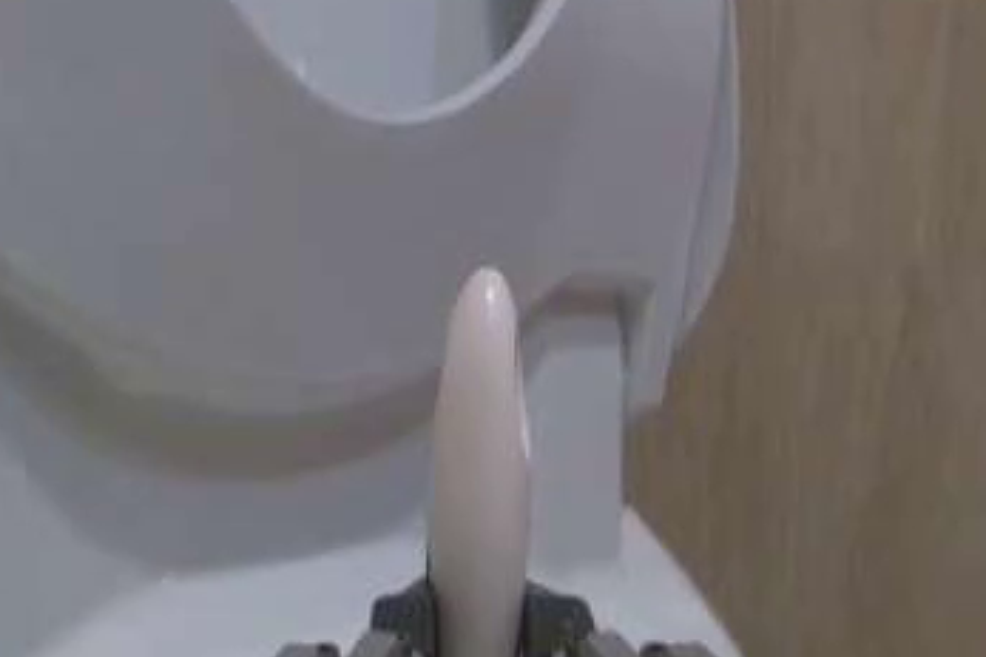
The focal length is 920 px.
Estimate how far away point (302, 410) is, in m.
0.286
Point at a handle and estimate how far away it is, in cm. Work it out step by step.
Position in the image: (478, 450)
Edge pixels: (434, 496), (530, 500)
Size in the image = sqrt((530 - 434)^2 + (500 - 496)^2) = 96 px
Actual size: about 2.0 cm
Depth = focal length * actual size / size in the image = 920 * 2.0 / 96 = 19.2 cm
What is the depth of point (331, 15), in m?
0.345
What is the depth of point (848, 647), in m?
0.644
